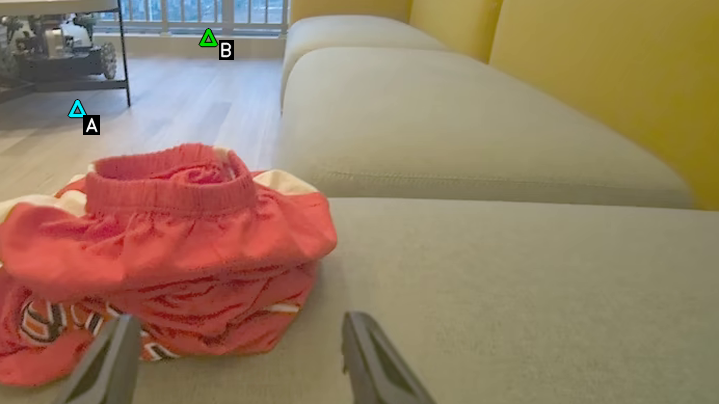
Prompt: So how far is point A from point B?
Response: 1.834 m.

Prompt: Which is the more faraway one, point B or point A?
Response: Point B.

